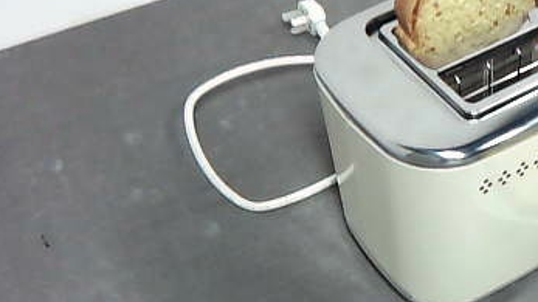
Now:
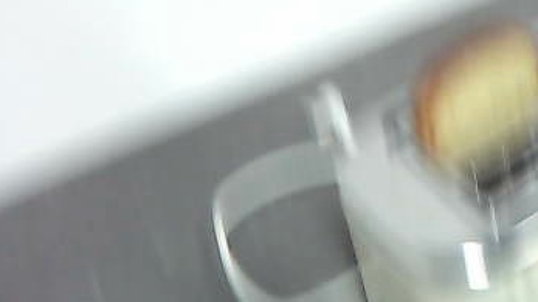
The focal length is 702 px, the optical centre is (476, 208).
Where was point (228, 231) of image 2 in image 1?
[194, 126]
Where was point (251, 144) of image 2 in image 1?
[220, 39]
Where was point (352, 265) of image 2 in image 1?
[323, 168]
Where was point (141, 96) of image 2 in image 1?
out of view
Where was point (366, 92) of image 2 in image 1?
out of view
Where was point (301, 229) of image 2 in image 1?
[271, 129]
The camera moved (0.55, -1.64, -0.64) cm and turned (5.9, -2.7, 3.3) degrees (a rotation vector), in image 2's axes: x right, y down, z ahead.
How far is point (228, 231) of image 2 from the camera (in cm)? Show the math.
Same point in image 1: (194, 126)
Lens distortion: small
Without the rotation = (194, 126) rotated by (-5.9, 2.7, -3.3) degrees = (231, 214)
Shift in y = 214 - 231 = -17 px
Pixels from centre = 214 - 208 = 6 px
Depth = (focal length × move down - pixels from centre × move ahead) / shift = (702 × (-1.64) - 6 × (-0.64)) / (-17) = (-1151.28 - (-3.84)) / (-17) = -1147.44 / (-17) = 67.5 cm
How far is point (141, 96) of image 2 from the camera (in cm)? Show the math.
Same point in image 1: out of view, so can't triangulate
Depth by eye ≈ 78.4 cm
